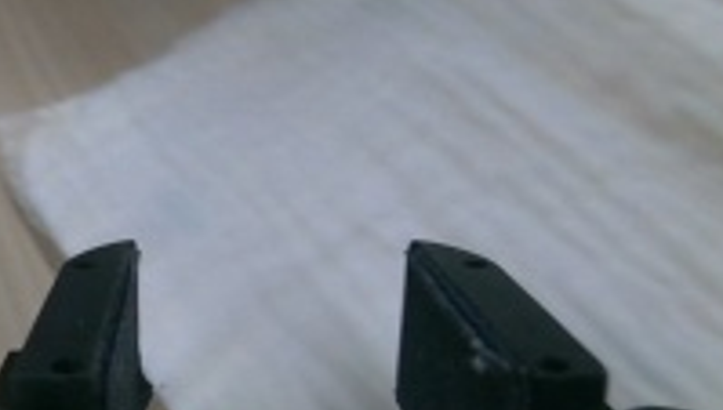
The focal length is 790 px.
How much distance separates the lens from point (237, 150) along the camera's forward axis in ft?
0.58

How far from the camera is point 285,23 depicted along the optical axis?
7.85 inches

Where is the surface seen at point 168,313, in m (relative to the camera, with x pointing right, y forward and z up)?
(-0.038, 0.151, -0.021)

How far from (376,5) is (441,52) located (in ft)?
0.08

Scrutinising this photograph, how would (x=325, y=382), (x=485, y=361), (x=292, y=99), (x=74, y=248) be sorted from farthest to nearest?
1. (x=292, y=99)
2. (x=74, y=248)
3. (x=325, y=382)
4. (x=485, y=361)

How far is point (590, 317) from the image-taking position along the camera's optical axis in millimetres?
146

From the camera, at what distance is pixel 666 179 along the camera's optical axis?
164 mm

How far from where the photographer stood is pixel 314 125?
0.585 ft

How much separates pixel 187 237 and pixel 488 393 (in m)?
0.10

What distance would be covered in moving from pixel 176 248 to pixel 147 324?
0.72 inches

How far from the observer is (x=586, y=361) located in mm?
75

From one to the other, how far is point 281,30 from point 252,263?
68 millimetres

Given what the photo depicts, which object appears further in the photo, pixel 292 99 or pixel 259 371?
pixel 292 99

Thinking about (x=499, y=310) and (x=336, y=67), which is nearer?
(x=499, y=310)

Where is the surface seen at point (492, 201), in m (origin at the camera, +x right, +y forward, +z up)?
(0.025, 0.163, 0.000)

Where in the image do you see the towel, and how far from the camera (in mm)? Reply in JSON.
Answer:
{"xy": [615, 132], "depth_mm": 171}

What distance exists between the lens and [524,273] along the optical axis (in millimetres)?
153

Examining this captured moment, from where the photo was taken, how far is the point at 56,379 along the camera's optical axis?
2.63 inches
